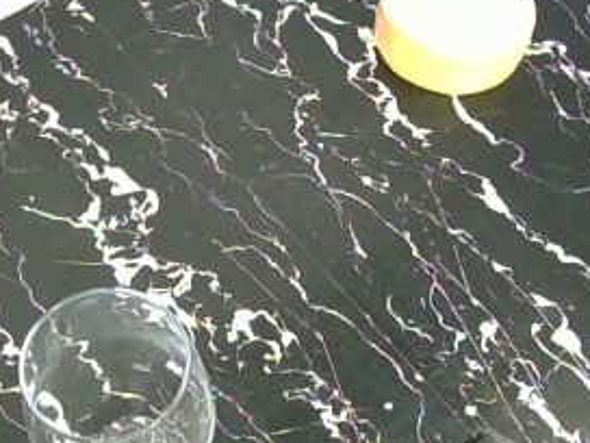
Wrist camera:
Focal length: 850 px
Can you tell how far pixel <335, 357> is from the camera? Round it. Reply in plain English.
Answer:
Roughly 52 centimetres from the viewpoint.
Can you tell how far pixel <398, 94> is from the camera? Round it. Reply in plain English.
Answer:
Roughly 64 centimetres from the viewpoint.
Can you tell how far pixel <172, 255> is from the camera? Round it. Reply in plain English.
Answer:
Roughly 55 centimetres from the viewpoint.
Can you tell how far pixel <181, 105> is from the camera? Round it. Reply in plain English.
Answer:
Roughly 62 centimetres from the viewpoint.
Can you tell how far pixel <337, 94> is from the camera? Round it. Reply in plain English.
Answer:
Roughly 63 centimetres from the viewpoint.
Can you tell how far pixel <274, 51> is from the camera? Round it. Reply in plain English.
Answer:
Roughly 65 centimetres from the viewpoint.
